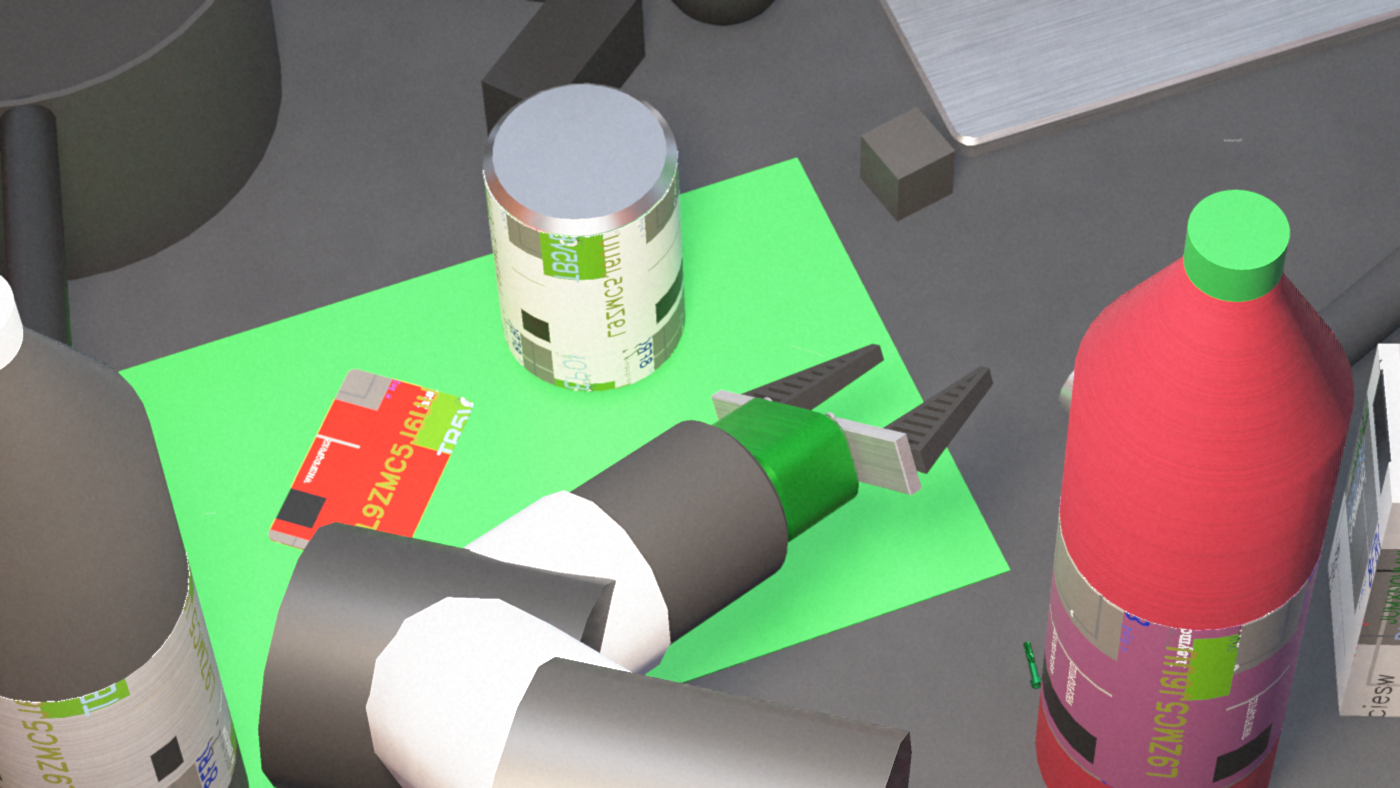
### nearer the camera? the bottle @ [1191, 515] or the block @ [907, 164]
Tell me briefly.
That would be the bottle.

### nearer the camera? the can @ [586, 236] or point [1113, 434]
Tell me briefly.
That would be point [1113, 434].

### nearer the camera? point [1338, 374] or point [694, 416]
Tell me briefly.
That would be point [1338, 374].

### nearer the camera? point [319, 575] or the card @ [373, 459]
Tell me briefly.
That would be point [319, 575].

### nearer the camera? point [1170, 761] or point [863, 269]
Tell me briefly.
That would be point [1170, 761].

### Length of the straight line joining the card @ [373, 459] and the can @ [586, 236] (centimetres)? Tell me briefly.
It comes to 14.0 centimeters.

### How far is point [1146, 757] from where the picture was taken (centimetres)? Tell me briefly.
119.9 centimeters or so.

